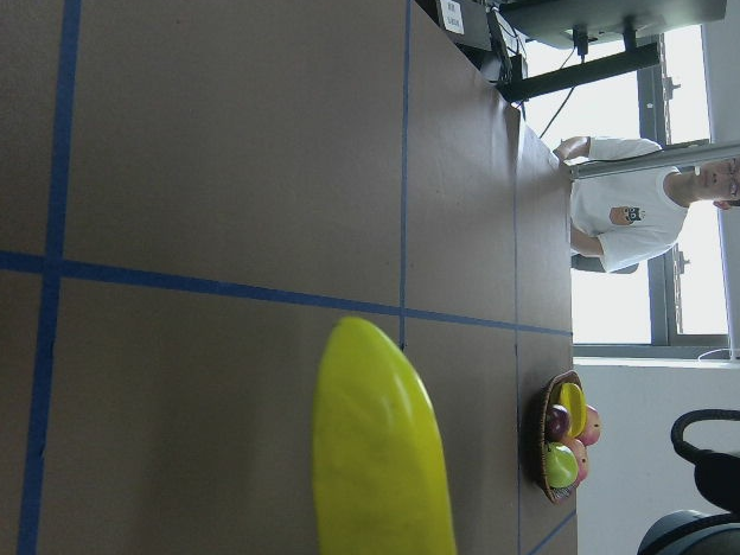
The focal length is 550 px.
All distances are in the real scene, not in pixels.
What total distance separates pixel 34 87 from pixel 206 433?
0.811 feet

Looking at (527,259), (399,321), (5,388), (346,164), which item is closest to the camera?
(5,388)

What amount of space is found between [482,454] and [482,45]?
720 millimetres

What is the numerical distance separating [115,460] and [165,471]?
3.9cm

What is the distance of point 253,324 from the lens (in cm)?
44.1

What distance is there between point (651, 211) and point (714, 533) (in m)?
2.171

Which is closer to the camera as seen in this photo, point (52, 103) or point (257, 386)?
point (52, 103)

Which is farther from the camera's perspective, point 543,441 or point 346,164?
point 543,441

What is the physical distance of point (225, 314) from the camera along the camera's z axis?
1.367 feet

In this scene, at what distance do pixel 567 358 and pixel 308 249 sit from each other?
0.920 meters

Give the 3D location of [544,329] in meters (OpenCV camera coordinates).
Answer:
(0.352, 0.104, 1.109)

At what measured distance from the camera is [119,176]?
1.147 feet

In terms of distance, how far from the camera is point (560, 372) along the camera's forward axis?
1.185 meters

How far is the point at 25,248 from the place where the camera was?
0.300 m

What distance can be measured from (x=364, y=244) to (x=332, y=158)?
97 mm

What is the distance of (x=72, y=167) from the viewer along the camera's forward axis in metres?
0.325

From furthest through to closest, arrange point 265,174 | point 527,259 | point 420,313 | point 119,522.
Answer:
point 527,259 > point 420,313 > point 265,174 > point 119,522

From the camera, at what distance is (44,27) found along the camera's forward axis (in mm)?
315

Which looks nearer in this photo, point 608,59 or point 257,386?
point 257,386

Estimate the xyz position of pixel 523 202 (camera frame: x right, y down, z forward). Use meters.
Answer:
(0.287, -0.141, 1.031)

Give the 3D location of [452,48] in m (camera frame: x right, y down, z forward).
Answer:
(0.118, -0.329, 0.793)

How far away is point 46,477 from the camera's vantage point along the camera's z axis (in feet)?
0.996

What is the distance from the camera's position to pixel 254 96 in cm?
45.3
